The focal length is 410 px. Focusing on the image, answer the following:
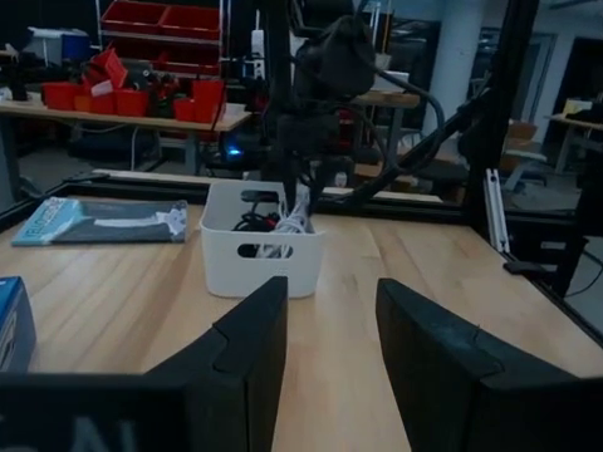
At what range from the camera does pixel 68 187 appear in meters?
0.703

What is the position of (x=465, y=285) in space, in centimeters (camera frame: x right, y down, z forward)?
(21.2, 7.7, 52.3)

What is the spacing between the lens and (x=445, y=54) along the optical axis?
12.593 feet

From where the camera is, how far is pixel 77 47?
350.6cm

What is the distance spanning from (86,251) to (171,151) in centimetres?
272.2

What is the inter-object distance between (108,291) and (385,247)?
0.380m

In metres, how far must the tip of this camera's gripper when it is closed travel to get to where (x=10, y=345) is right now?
0.293

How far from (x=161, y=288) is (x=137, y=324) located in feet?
0.225

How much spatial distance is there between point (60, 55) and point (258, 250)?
399.4 cm

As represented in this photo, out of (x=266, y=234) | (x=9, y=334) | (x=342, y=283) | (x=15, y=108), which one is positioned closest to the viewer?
(x=9, y=334)

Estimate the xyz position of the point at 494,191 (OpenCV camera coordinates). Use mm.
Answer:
(327, -58, 686)

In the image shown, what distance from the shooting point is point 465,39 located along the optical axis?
3.764m

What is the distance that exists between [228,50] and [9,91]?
173.7cm

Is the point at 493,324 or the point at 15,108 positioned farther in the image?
the point at 15,108

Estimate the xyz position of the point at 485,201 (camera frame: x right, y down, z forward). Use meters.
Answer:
(0.315, -0.042, 0.693)

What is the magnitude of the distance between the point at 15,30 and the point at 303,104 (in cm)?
444.2

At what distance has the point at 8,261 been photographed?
476 millimetres

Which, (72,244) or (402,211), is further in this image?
(402,211)

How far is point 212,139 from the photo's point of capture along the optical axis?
2102 mm

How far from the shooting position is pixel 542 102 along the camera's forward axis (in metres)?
4.221

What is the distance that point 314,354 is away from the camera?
373 millimetres

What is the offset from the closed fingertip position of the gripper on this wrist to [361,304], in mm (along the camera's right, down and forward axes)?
(57, 69, 349)

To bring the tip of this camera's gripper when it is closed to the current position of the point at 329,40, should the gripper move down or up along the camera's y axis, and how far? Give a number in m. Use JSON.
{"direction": "up", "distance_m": 0.209}

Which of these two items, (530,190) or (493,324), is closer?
(493,324)

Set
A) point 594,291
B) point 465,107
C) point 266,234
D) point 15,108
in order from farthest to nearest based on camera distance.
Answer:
1. point 594,291
2. point 15,108
3. point 465,107
4. point 266,234

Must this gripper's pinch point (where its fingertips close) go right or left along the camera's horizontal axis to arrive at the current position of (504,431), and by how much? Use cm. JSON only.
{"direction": "right", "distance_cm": 1.7}

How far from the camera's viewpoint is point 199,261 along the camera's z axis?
517 mm
